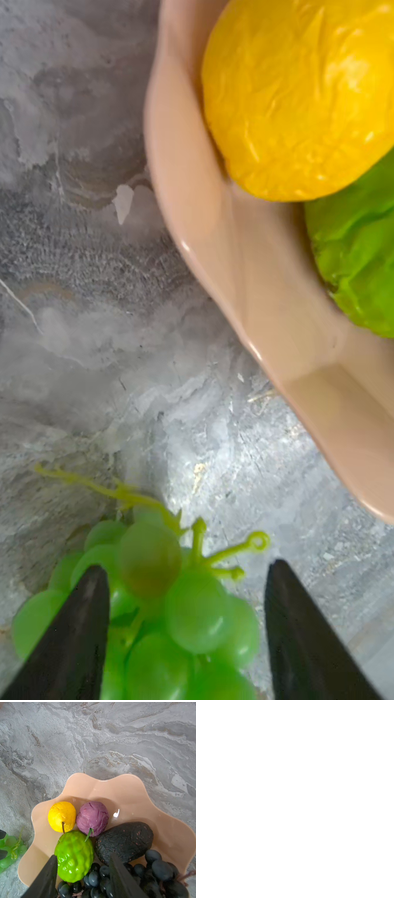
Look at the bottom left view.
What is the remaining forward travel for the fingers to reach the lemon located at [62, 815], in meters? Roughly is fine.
0.08m in the pointing direction.

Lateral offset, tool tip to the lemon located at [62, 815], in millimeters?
Close to 29mm left.

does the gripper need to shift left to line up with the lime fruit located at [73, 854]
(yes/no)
Yes

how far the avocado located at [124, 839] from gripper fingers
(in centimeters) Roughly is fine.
My estimate: 8cm.

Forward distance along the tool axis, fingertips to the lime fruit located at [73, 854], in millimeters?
Roughly 43mm ahead of the tips.

